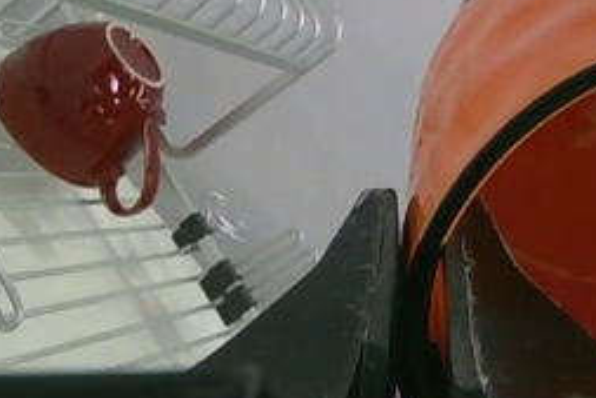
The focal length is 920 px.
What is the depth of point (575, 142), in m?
0.180
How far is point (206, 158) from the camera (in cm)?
82.6
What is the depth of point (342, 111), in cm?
80.9
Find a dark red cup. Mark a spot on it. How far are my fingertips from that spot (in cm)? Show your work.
Where the fingertips would meet: at (420, 214), depth: about 14.9 cm
Dark red cup: at (76, 93), depth: about 59.8 cm
Forward = object depth - fingertip depth = 59.8 - 14.9 = 44.9 cm
Right of the fingertips: about -22.1 cm
Down from the fingertips: about -2.1 cm
Distance = sqrt(forward^2 + right^2 + down^2) = sqrt(44.9^2 + (-22.1)^2 + (-2.1)^2) = 50.1 cm
